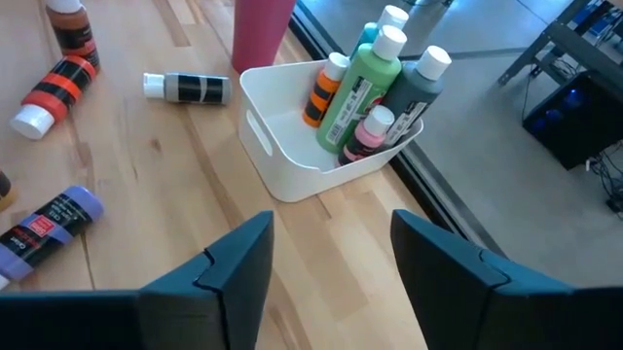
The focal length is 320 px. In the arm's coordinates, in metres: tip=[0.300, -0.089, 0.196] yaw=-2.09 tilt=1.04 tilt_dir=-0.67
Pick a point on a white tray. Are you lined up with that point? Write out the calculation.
White tray: at (291, 166)
Where the gripper would land if lowered vertically: (259, 338)
Gap right in the image ≈ 0.006 m
Gap up in the image ≈ 0.130 m
Image right, in the arm's axes = (cos(yaw), sin(yaw)) = (cos(-2.09), sin(-2.09)) = (-0.496, -0.868)
Image up, in the arm's axes = (-sin(yaw), cos(yaw)) = (0.868, -0.496)
Move = gap right * image right + gap up * image up = 0.006 * (-0.496, -0.868) + 0.130 * (0.868, -0.496) = (0.110, -0.070) m
Target = tip + move = (0.300, -0.089) + (0.110, -0.070) = (0.410, -0.159) m
Length of the move = sqrt(0.110^2 + (-0.070)^2) = 0.130 m
Lined up (within 0.02 m)? 0.130 >= 0.02, so no
